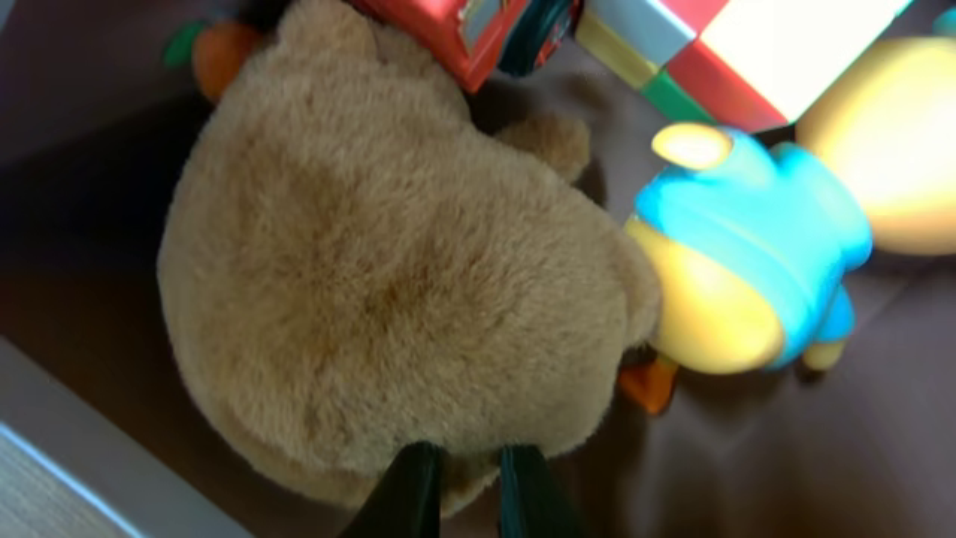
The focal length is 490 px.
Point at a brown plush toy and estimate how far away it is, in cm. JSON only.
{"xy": [410, 292], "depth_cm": 8.1}
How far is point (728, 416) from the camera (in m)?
0.155
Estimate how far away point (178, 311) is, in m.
0.085
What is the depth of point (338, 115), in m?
0.086
